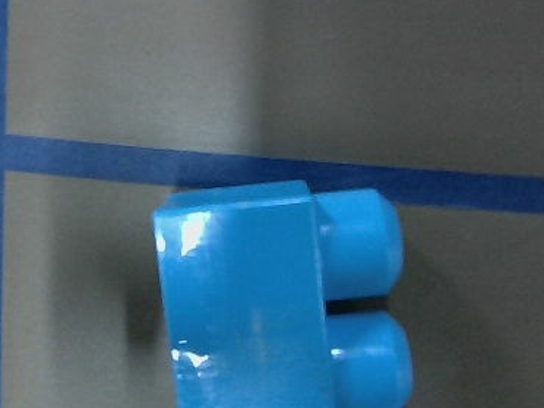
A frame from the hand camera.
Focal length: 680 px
camera to the surface at (48,243) distance pls
I need it in mm.
Answer: About 185 mm.
Range to the surface at (319,113), in mm?
Answer: About 180 mm.
What's the depth to the surface at (125,135), in mm?
Answer: About 181 mm.
Quick sanity check: the surface at (465,208) more than 100 mm out from the camera? Write 1 for yes and 0 for no.
Answer: 1
Give the depth of the surface at (452,106) relative to the camera. I need it in mm.
Answer: About 180 mm.
